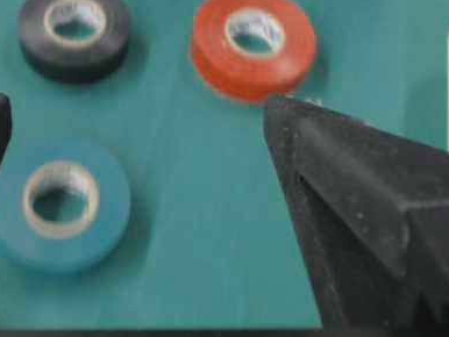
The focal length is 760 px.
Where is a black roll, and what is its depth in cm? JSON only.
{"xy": [77, 61], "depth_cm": 42.2}
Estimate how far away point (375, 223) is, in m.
0.098
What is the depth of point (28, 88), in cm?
43.0
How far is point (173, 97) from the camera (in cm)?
43.6
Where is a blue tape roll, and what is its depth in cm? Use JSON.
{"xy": [48, 246], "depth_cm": 35.7}
